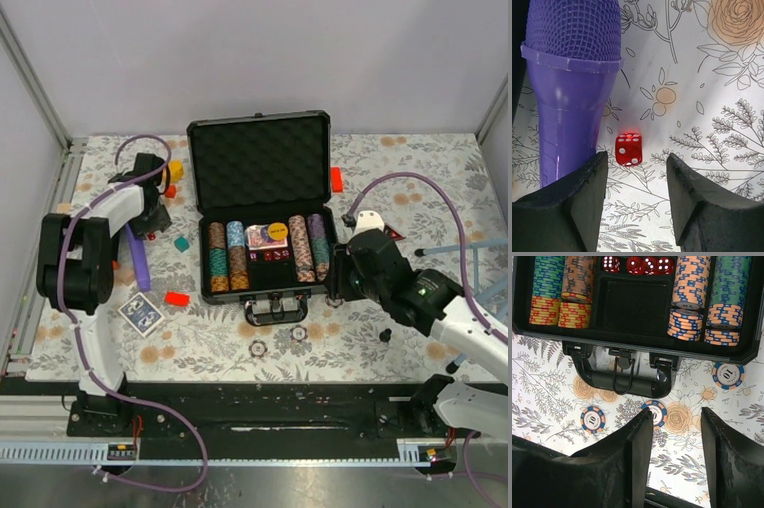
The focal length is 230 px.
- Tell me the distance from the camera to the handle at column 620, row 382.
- Its depth is about 309 mm.
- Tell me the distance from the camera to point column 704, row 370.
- Its depth is about 287 mm.
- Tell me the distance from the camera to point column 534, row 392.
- Its depth is about 394 mm.
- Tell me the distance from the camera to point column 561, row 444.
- Its depth is about 379 mm.
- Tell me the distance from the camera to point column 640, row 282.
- Its depth is about 304 mm.
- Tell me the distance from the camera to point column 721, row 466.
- Its depth is about 74 mm.
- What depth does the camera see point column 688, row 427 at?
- 299 mm.
